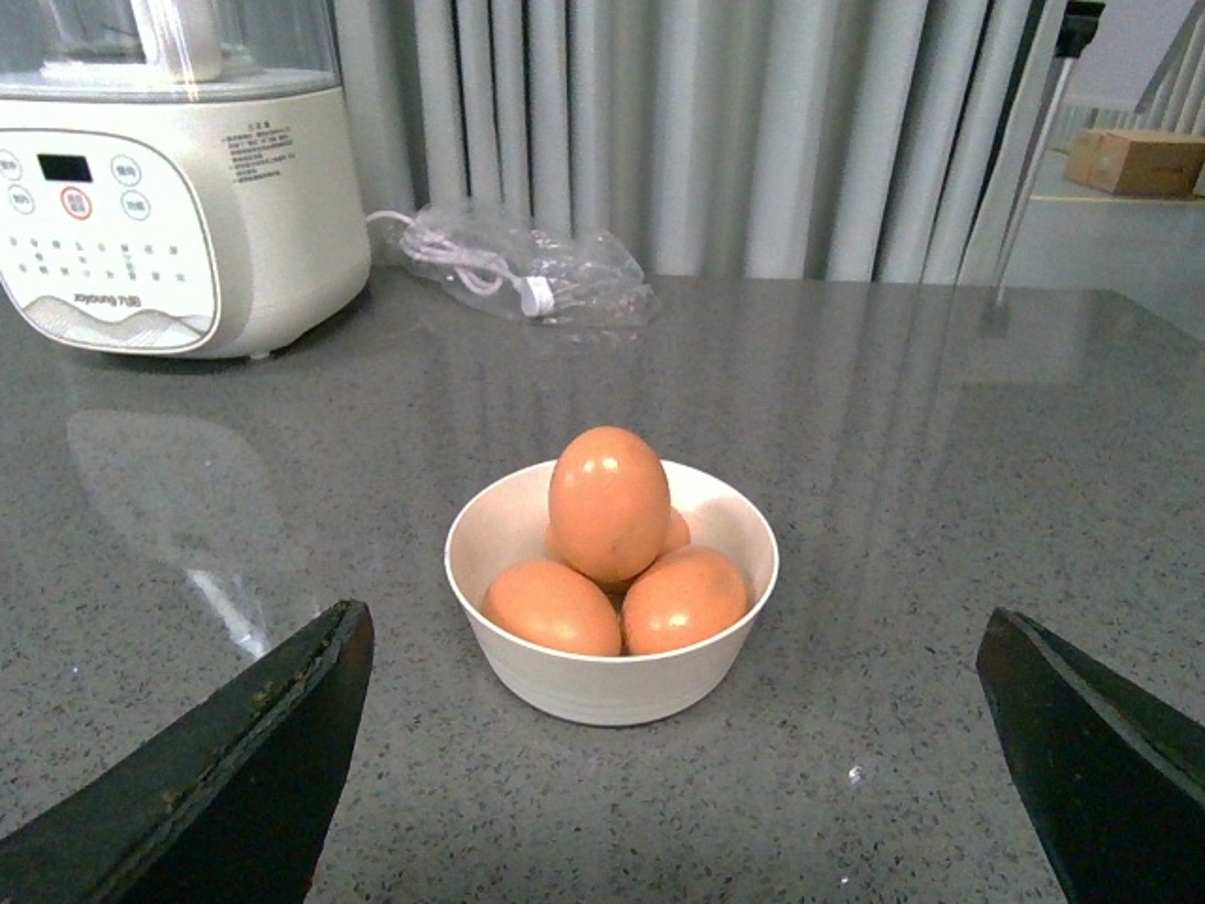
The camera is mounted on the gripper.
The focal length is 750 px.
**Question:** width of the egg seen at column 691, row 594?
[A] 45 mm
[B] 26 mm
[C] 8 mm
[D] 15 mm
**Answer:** [A]

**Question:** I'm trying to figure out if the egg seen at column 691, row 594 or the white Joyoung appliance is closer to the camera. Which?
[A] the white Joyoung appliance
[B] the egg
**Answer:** [B]

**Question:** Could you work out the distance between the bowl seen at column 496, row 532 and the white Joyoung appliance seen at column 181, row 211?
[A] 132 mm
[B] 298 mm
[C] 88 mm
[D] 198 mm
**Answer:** [B]

